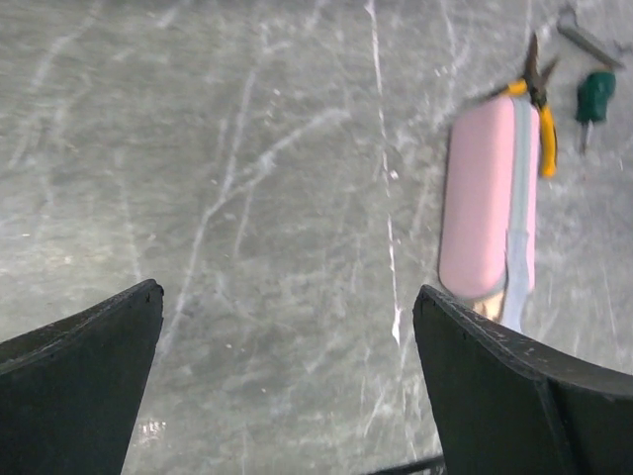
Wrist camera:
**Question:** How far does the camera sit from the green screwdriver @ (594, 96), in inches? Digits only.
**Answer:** 19.1

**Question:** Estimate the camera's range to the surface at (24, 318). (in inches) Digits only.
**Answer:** 10.7

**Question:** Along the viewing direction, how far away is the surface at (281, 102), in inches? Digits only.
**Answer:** 14.1

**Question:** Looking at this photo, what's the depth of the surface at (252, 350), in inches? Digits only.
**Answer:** 12.9

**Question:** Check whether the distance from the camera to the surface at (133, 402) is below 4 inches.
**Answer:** no

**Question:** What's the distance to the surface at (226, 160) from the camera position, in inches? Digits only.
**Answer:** 13.2

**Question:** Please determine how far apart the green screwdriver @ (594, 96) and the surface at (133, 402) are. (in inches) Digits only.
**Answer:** 21.9

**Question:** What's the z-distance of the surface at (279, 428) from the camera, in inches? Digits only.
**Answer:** 13.0

